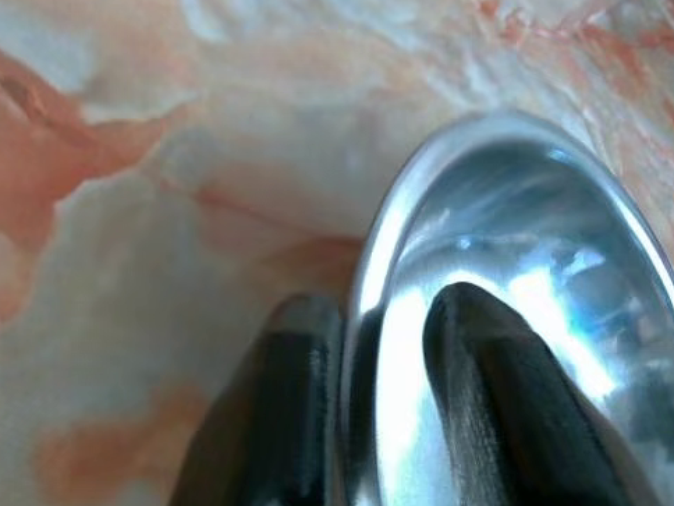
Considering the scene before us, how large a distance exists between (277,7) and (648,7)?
348 mm

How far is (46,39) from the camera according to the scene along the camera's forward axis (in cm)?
15.0

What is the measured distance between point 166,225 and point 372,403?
0.083 metres

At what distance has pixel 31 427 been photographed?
0.115 meters

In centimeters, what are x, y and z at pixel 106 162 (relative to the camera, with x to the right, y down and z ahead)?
(-5.9, -2.3, 14.7)

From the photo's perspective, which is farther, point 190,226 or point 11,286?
point 190,226

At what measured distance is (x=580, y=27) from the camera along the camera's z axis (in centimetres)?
34.2

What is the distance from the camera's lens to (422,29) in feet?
0.810

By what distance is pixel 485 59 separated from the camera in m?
0.267

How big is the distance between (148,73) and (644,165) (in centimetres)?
28.1

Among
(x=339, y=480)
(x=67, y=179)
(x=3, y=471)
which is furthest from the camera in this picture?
(x=67, y=179)

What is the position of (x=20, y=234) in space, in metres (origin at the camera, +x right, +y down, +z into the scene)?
(-0.072, -0.004, 0.129)

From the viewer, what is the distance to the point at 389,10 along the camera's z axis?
0.783 ft

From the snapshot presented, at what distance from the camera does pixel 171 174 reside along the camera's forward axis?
15.5 centimetres

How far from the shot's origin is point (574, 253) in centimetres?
18.1
